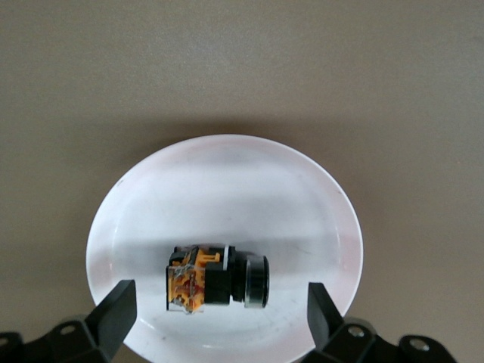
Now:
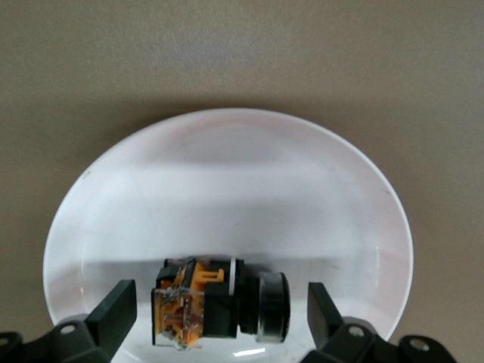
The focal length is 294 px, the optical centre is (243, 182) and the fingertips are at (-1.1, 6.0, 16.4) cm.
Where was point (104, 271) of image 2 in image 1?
[129, 255]
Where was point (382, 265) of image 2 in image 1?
[341, 250]
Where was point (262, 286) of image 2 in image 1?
[249, 266]
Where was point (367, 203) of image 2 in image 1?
[327, 202]
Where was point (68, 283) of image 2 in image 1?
[102, 266]
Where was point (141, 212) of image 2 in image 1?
[156, 210]
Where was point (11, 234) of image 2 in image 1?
[60, 229]
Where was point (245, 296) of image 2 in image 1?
[236, 272]
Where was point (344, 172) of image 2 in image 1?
[309, 178]
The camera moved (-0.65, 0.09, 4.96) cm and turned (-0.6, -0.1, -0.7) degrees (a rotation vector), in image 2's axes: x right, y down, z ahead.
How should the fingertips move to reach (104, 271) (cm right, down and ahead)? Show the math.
In image 1: (129, 255)
Lens distortion: small
With the camera's turn undone = (129, 255) rotated by (0.6, 0.1, 0.7) degrees = (129, 250)
Shift in x = 129 - 104 = 25 px
Pixels from centre = 129 - 243 = -114 px
Depth = (focal length * move right - pixels from centre * move ahead) / shift = (294 * (-0.65) - (-114) * 4.96) / 25 = (-191.1 - (-565.44)) / 25 = 374.34 / 25 = 15.0 cm
Right of the camera = (x - centre x) * depth / focal length = (104 - 243) * 15.0 / 294 = -7.1 cm
Down from the camera = (y - centre y) * depth / focal length = (271 - 182) * 15.0 / 294 = 4.5 cm
Offset = (right, down, depth) - fingertips = (-7.1, 4.5, 15.0) - (-1.1, 6.0, 16.4) = (-6.0, -1.5, -1.4) cm
Is that point where the fingertips would close? no
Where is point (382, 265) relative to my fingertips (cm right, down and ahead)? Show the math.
In image 1: (341, 250)
Lens distortion: small
With the camera's turn undone = (341, 250) rotated by (0.6, 0.1, 0.7) degrees = (341, 248)
Shift in x = 341 - 382 = -41 px
Pixels from centre = 341 - 243 = 98 px
Depth = (focal length * move right - pixels from centre * move ahead) / shift = (294 * (-0.65) - 98 * 4.96) / (-41) = (-191.1 - 486.08) / (-41) = -677.18 / (-41) = 16.5 cm
Right of the camera = (x - centre x) * depth / focal length = (382 - 243) * 16.5 / 294 = 7.8 cm
Down from the camera = (y - centre y) * depth / focal length = (265 - 182) * 16.5 / 294 = 4.7 cm
Offset = (right, down, depth) - fingertips = (7.8, 4.7, 16.5) - (-1.1, 6.0, 16.4) = (8.9, -1.3, 0.1) cm
Is that point where the fingertips would close? no
